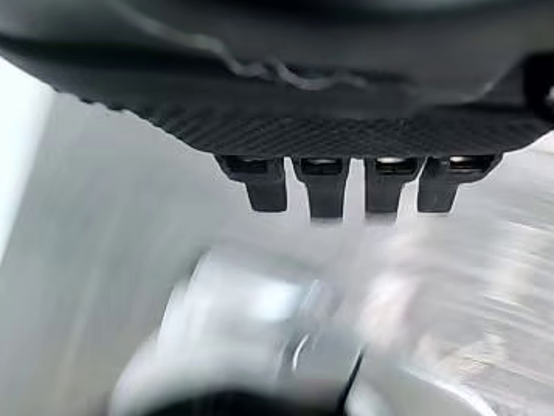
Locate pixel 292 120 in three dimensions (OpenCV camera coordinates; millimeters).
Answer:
(3, -14, 77)

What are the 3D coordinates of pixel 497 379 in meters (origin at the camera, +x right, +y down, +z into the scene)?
(0.247, 0.193, 0.471)

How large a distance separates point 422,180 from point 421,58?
9.3cm

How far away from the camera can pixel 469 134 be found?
0.246 ft

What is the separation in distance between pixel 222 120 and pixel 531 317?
1.685 ft

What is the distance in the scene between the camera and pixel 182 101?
0.229 ft

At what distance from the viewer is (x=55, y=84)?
69 millimetres

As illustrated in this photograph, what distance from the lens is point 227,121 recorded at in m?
0.080

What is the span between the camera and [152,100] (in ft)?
0.230

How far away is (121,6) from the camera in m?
0.054

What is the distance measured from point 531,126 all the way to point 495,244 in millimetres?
475

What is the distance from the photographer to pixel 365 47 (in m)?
0.053

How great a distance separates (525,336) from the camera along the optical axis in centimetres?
47.4

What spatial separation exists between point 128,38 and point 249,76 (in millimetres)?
14

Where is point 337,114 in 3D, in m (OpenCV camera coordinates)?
(0.009, -0.014, 0.070)

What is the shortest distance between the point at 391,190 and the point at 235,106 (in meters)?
0.088

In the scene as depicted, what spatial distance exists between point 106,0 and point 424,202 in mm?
120

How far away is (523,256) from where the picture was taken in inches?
19.16
